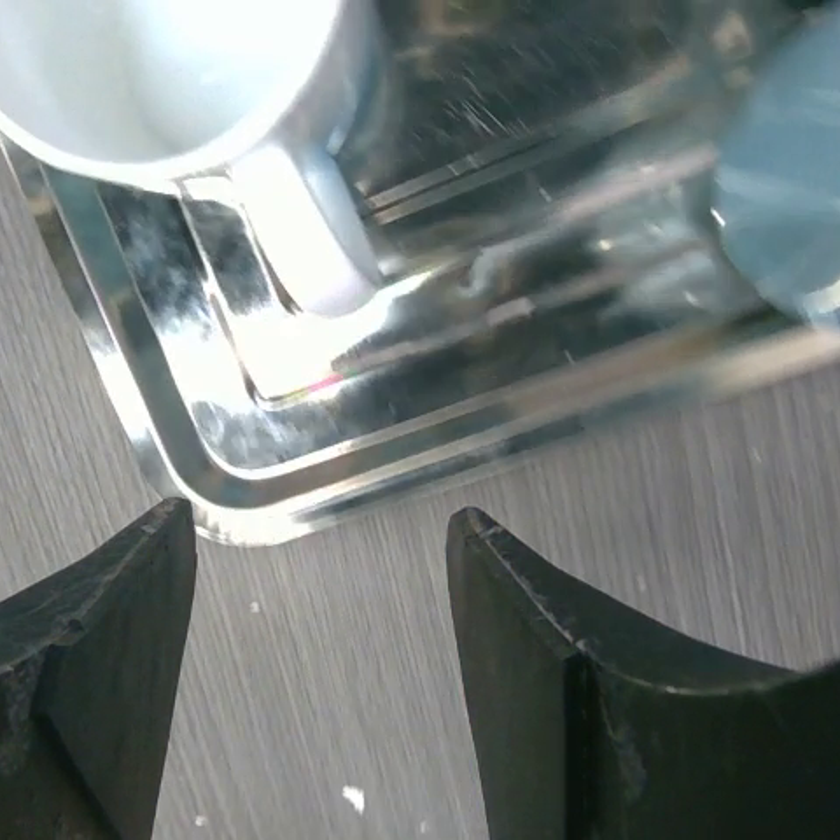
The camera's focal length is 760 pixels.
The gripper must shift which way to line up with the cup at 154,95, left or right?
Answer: left
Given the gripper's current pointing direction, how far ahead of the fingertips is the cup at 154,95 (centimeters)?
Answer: 15.1
